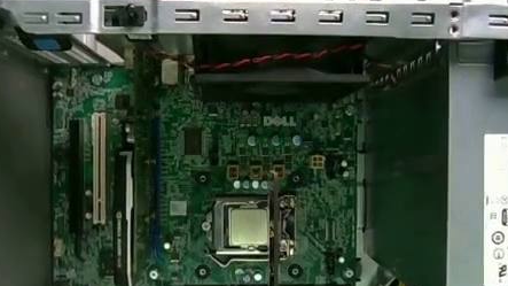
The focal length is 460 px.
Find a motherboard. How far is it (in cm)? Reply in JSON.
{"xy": [165, 175], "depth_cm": 36.5}
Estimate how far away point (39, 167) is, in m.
0.34
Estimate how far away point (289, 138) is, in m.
0.37
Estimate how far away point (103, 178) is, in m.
0.35
